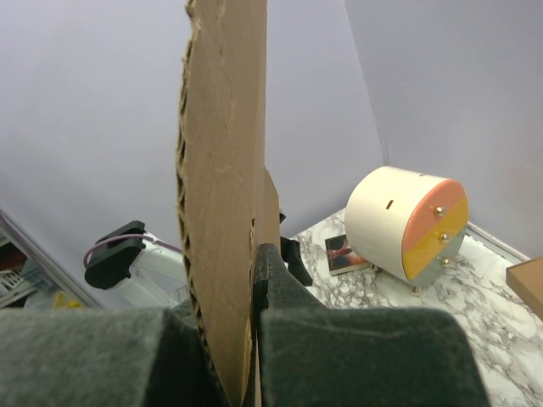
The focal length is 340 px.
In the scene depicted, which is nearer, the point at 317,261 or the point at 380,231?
the point at 380,231

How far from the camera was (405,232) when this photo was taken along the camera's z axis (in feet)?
2.13

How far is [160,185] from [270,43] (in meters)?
0.48

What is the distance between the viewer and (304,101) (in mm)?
969

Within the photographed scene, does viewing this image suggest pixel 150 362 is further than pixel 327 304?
No

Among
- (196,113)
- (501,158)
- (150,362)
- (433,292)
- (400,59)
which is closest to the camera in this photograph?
(150,362)

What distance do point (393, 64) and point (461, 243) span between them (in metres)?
0.48

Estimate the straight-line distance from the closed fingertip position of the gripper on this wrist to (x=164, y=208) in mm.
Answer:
871

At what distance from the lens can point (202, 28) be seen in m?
0.07

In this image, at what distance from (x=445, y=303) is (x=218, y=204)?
2.620 ft

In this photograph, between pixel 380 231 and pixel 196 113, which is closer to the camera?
pixel 196 113

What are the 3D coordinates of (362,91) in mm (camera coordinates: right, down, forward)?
(275, -349, 1021)

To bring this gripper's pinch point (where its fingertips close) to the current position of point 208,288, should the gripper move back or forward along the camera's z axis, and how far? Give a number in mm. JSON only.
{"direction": "back", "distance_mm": 80}

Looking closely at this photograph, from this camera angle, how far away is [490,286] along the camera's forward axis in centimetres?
73.0

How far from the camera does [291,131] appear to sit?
3.265 feet

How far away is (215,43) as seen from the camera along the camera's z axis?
0.258 ft

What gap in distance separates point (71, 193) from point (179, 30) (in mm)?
496

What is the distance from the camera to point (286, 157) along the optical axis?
1.03 metres

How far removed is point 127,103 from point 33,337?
2.921 ft

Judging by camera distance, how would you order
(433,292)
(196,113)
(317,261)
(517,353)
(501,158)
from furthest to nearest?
(317,261)
(433,292)
(501,158)
(517,353)
(196,113)

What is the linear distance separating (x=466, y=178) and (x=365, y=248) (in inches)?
12.58

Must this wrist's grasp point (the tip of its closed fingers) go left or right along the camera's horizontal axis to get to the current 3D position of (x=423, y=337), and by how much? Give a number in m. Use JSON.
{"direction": "right", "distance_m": 0.021}

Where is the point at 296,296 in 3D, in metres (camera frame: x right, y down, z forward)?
(0.006, 0.023, 0.084)

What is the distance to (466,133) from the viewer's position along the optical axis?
0.75 metres

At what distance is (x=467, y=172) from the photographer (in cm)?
80.9

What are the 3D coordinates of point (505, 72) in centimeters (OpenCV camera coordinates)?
(41.8, -23.9, 59.5)

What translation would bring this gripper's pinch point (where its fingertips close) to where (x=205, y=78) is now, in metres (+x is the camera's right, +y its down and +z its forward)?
(-0.008, -0.046, -0.076)
